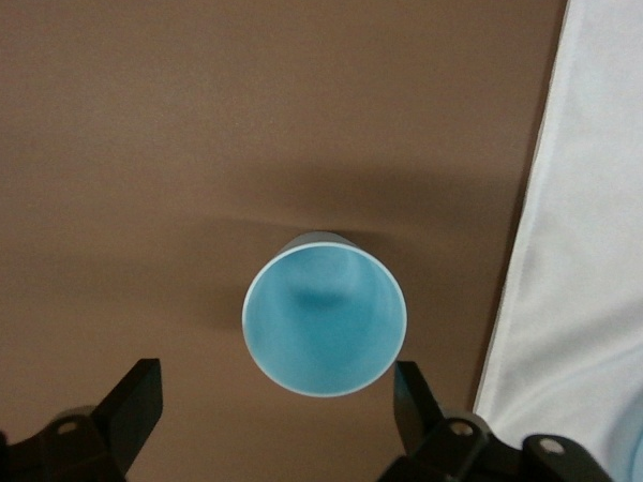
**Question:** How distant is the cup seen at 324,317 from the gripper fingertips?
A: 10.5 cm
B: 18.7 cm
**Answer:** A

